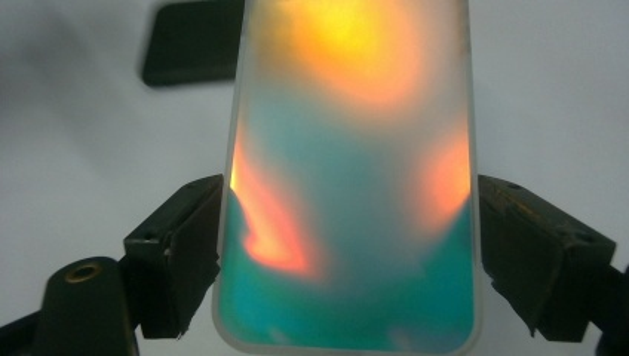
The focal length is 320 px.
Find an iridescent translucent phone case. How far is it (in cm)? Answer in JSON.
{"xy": [356, 149], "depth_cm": 8.4}
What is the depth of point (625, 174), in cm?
16.7
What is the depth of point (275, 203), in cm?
8.3
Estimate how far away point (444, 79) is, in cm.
8.7
